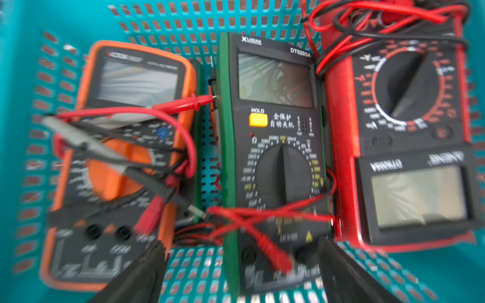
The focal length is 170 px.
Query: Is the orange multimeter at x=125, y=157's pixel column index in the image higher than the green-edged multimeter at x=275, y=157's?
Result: no
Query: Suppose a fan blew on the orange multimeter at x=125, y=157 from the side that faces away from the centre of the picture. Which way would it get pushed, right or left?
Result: right
